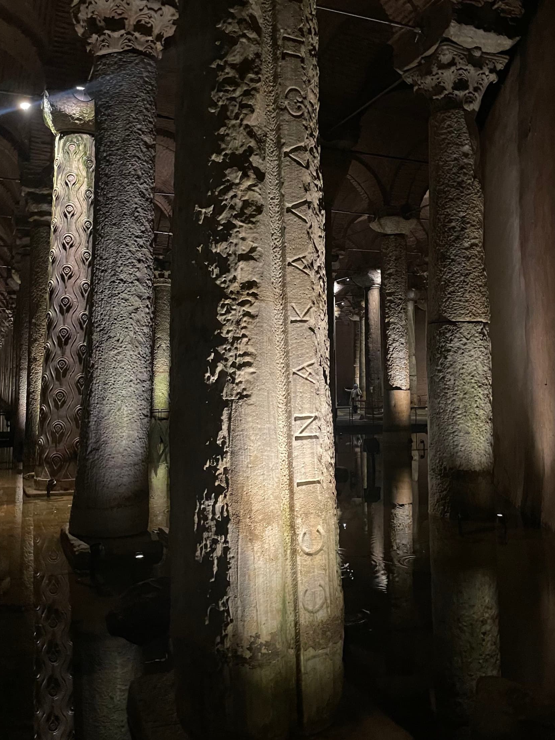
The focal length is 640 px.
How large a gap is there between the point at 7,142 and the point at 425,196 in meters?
10.5

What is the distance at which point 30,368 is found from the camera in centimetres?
1008

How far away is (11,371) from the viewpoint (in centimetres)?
1774

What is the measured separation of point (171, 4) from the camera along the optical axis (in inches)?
208

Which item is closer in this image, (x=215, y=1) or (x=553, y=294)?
(x=215, y=1)

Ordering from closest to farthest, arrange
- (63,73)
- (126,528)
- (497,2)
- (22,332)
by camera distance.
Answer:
(126,528)
(497,2)
(63,73)
(22,332)

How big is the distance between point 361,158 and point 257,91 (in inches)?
430

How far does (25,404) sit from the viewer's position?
38.9ft

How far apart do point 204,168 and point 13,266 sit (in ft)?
46.9

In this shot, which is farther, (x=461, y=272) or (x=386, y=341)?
(x=386, y=341)

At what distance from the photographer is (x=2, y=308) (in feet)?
103

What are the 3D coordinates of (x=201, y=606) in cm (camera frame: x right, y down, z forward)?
(-25, 79, 217)

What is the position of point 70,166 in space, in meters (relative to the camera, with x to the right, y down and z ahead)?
(-2.39, -2.35, 7.26)

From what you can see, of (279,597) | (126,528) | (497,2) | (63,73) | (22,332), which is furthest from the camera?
(22,332)

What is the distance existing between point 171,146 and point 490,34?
6906 millimetres

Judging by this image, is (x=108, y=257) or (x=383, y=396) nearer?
(x=108, y=257)

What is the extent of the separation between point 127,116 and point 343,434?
1188cm

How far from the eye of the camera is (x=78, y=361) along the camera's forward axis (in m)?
7.21

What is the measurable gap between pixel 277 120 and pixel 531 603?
3.31 m

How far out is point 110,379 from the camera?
198 inches

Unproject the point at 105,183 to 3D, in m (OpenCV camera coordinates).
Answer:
(-1.40, -1.52, 5.12)

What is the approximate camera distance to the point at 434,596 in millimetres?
4106

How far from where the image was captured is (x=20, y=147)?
414 inches
